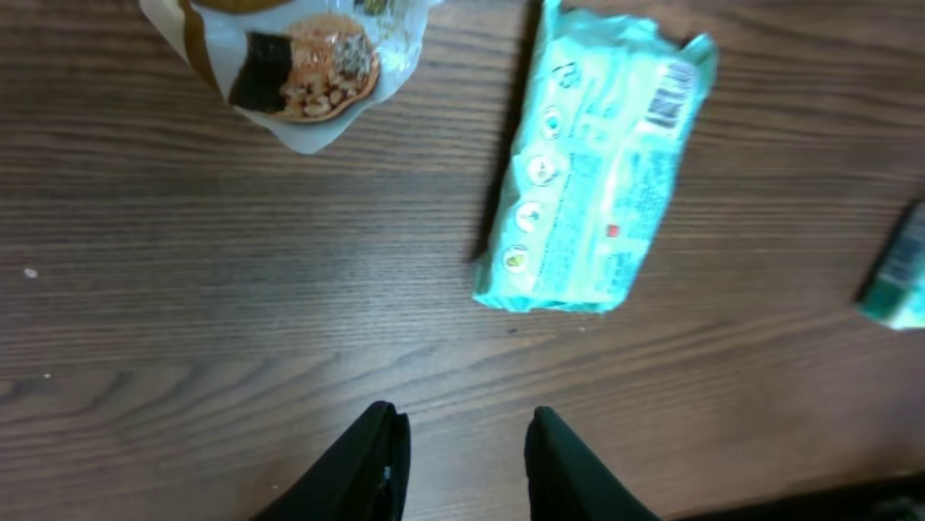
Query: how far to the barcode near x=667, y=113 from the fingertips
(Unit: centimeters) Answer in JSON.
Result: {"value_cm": 15.4}
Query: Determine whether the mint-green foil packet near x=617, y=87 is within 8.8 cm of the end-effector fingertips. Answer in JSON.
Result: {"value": false}
